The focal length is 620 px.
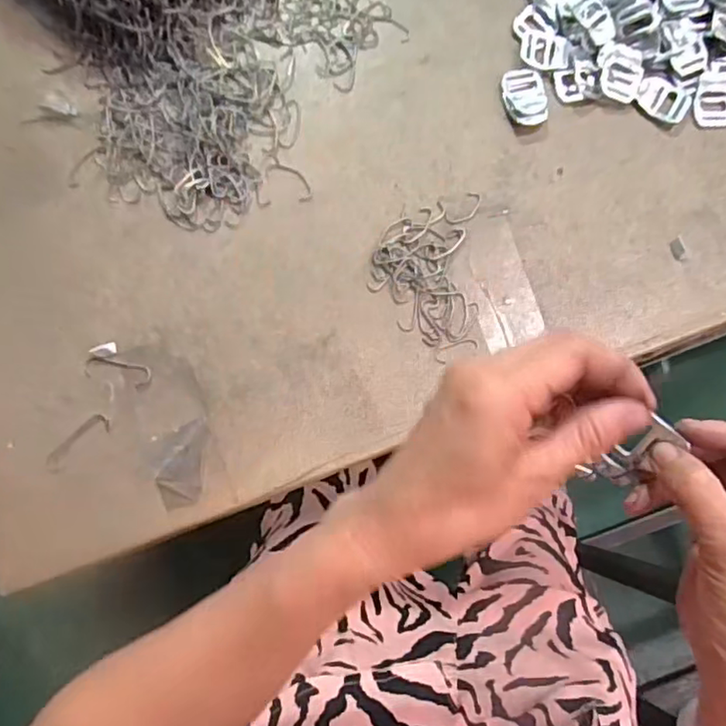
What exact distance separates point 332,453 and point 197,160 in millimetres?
231

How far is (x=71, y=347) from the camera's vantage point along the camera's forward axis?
0.45 meters

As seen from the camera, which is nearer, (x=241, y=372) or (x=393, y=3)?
(x=241, y=372)

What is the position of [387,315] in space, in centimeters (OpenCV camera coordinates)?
(1.9, -3.2, 45.1)

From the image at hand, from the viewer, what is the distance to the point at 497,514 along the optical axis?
23.4 cm

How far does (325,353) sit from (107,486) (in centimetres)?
17.5

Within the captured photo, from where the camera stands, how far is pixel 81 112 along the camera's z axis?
48.4cm

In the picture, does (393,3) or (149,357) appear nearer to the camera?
(149,357)

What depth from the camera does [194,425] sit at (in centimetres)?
43.6

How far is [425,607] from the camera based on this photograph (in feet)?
1.75

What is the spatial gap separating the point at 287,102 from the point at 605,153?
0.24 metres

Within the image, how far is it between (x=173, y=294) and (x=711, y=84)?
428 millimetres

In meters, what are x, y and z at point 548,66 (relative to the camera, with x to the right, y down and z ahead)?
(0.140, -0.220, 0.481)

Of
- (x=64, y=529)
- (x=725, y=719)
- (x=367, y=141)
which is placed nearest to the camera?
(x=725, y=719)

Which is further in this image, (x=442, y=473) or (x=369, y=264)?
(x=369, y=264)

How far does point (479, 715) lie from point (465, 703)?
0.01 metres

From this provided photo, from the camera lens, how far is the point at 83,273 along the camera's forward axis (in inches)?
18.21

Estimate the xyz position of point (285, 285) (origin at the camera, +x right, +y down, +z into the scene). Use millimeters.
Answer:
(-55, -54, 456)

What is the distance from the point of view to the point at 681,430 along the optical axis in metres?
0.27

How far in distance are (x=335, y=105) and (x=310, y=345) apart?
0.599ft

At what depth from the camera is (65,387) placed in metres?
0.44

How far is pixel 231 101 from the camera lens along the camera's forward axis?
48.1 cm

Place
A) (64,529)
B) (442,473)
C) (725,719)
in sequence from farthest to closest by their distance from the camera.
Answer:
1. (64,529)
2. (725,719)
3. (442,473)
